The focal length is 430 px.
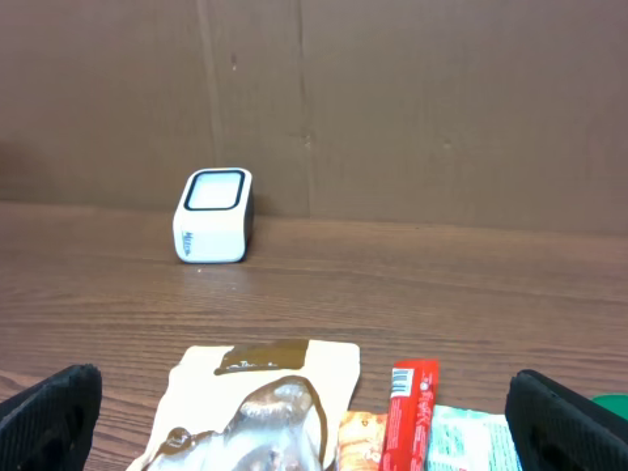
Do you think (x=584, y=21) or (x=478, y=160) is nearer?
(x=584, y=21)

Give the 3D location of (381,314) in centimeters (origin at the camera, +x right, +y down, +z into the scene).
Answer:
(6.7, 7.9, 42.5)

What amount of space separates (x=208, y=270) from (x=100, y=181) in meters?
0.354

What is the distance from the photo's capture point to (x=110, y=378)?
1.170 feet

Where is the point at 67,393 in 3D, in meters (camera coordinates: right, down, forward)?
(-0.049, 0.031, 0.082)

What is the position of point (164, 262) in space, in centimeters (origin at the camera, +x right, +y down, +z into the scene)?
(-19.3, 3.4, 54.2)

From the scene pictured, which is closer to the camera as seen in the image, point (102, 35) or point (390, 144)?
point (390, 144)

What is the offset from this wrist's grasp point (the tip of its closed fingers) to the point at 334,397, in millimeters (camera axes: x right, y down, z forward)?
(17, 85, 219)

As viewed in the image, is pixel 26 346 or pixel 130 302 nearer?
pixel 26 346

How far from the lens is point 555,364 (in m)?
0.352

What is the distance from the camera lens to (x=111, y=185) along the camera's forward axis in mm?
731

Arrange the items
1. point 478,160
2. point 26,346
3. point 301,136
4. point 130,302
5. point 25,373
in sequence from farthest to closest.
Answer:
point 301,136 > point 478,160 > point 130,302 > point 26,346 > point 25,373

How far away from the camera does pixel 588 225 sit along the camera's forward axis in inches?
22.09

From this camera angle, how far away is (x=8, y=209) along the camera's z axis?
2.447 ft

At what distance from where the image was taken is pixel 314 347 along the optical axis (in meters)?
0.369

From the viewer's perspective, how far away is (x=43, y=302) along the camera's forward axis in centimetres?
46.6

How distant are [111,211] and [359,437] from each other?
1.998ft

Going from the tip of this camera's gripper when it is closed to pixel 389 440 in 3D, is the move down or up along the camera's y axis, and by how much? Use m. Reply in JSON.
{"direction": "down", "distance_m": 0.089}

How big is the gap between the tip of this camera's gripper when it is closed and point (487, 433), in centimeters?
21.2

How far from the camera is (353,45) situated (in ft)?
1.772

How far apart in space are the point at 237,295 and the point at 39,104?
52.9 cm

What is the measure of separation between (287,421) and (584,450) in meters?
0.239

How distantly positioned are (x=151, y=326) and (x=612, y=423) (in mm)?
416

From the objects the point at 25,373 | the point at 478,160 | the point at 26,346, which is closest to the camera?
the point at 25,373

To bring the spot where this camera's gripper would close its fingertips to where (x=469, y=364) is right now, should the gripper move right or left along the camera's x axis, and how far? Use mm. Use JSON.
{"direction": "right", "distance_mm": 131}

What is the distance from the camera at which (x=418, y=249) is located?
548 millimetres

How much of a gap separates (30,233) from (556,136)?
2.484ft
